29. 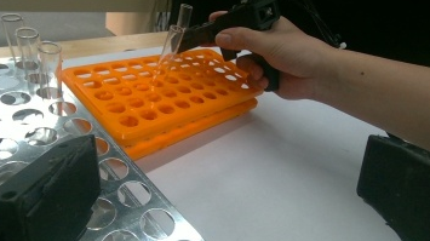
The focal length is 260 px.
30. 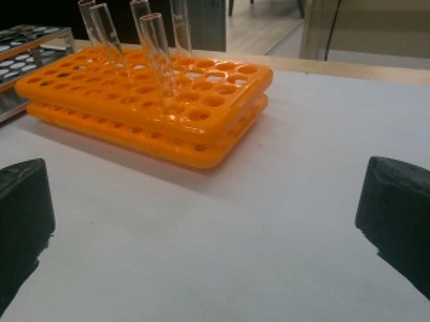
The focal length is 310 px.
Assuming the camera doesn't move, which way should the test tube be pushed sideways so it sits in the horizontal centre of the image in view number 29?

Right

